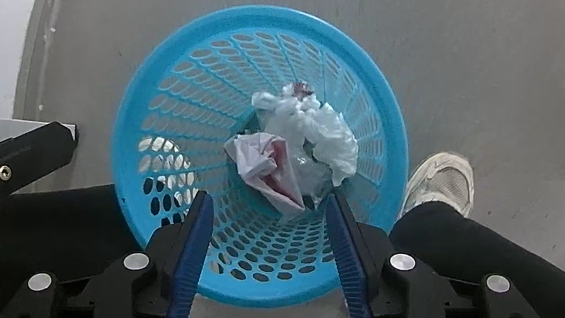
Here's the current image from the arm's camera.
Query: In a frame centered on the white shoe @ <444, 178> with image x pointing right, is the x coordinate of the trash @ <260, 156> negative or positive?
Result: negative
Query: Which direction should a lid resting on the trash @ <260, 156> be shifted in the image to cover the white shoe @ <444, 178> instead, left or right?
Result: right
